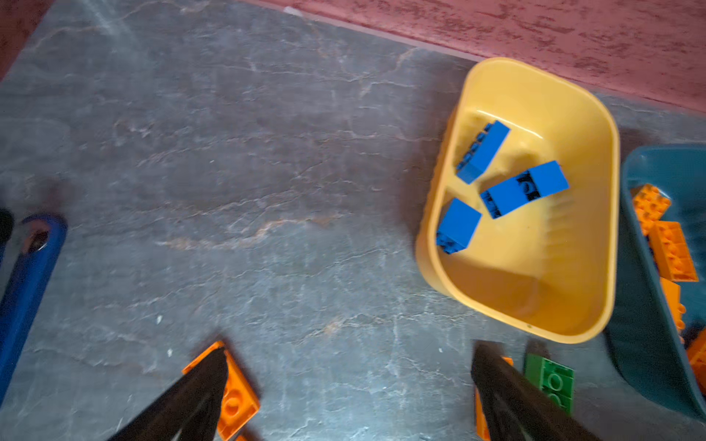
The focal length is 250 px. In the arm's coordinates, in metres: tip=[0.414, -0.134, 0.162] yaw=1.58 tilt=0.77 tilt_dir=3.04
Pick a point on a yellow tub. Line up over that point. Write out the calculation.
Yellow tub: pixel (533, 273)
Going straight down, the gripper lands at: (331, 325)
Error right in the image ≈ 0.217 m
Error up in the image ≈ 0.045 m
Image right, in the arm's axes = (cos(yaw), sin(yaw)) = (cos(1.58), sin(1.58)) = (-0.009, 1.000)
Image up, in the arm's axes = (-sin(yaw), cos(yaw)) = (-1.000, -0.009)
Move = error right × image right + error up × image up = 0.217 × (-0.009, 1.000) + 0.045 × (-1.000, -0.009) = (-0.047, 0.217) m
Goal = tip + move = (0.414, -0.134) + (-0.047, 0.217) = (0.367, 0.083) m
Distance to move = √((-0.047)² + 0.217²) = 0.222 m
Lined up already (within 0.02 m)? 0.222 ≥ 0.02, so no
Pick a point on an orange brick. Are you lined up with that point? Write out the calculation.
Orange brick: pixel (239, 406)
Going straight down, the gripper lands at: (331, 325)
Error right in the image ≈ -0.077 m
Error up in the image ≈ -0.056 m
Image right, in the arm's axes = (cos(yaw), sin(yaw)) = (cos(1.58), sin(1.58)) = (-0.009, 1.000)
Image up, in the arm's axes = (-sin(yaw), cos(yaw)) = (-1.000, -0.009)
Move = error right × image right + error up × image up = -0.077 × (-0.009, 1.000) + (-0.056) × (-1.000, -0.009) = (0.057, -0.076) m
Goal = tip + move = (0.414, -0.134) + (0.057, -0.076) = (0.471, -0.210) m
Distance to move = √(0.057² + (-0.076)²) = 0.095 m
Lined up (within 0.02 m)? 0.095 ≥ 0.02, so no
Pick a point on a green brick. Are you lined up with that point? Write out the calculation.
Green brick: pixel (550, 375)
Going straight down, the gripper lands at: (331, 325)
Error right in the image ≈ 0.200 m
Error up in the image ≈ -0.043 m
Image right, in the arm's axes = (cos(yaw), sin(yaw)) = (cos(1.58), sin(1.58)) = (-0.009, 1.000)
Image up, in the arm's axes = (-sin(yaw), cos(yaw)) = (-1.000, -0.009)
Move = error right × image right + error up × image up = 0.200 × (-0.009, 1.000) + (-0.043) × (-1.000, -0.009) = (0.041, 0.200) m
Goal = tip + move = (0.414, -0.134) + (0.041, 0.200) = (0.455, 0.066) m
Distance to move = √(0.041² + 0.200²) = 0.204 m
Lined up (within 0.02 m)? 0.204 ≥ 0.02, so no
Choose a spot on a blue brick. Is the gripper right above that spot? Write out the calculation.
Blue brick: pixel (462, 218)
Going straight down, the gripper lands at: (331, 325)
Error right in the image ≈ 0.124 m
Error up in the image ≈ 0.092 m
Image right, in the arm's axes = (cos(yaw), sin(yaw)) = (cos(1.58), sin(1.58)) = (-0.009, 1.000)
Image up, in the arm's axes = (-sin(yaw), cos(yaw)) = (-1.000, -0.009)
Move = error right × image right + error up × image up = 0.124 × (-0.009, 1.000) + 0.092 × (-1.000, -0.009) = (-0.093, 0.123) m
Goal = tip + move = (0.414, -0.134) + (-0.093, 0.123) = (0.321, -0.011) m
Distance to move = √((-0.093)² + 0.123²) = 0.154 m
Lined up (within 0.02 m)? 0.154 ≥ 0.02, so no
